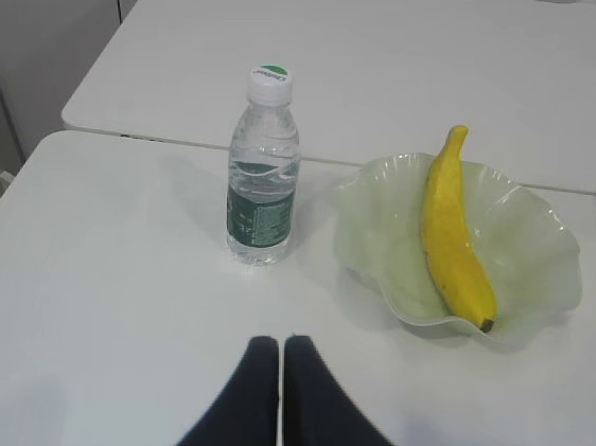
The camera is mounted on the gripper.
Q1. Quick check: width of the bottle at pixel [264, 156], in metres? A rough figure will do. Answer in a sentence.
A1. The physical width of the bottle at pixel [264, 156] comes out to 0.05 metres.

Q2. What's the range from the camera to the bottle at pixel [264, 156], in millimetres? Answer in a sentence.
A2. The estimated depth of the bottle at pixel [264, 156] from the camera is 391 millimetres.

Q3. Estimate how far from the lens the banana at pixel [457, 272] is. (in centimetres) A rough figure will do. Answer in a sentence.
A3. Measured from the camera, the banana at pixel [457, 272] is 43 centimetres away.

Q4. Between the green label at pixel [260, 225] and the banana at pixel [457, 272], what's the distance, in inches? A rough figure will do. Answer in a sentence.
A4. The distance separating the green label at pixel [260, 225] and the banana at pixel [457, 272] is roughly 7 inches.

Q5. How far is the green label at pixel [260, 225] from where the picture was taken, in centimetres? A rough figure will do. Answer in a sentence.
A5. Seen from the camera, the green label at pixel [260, 225] lies at a depth of 43 centimetres.

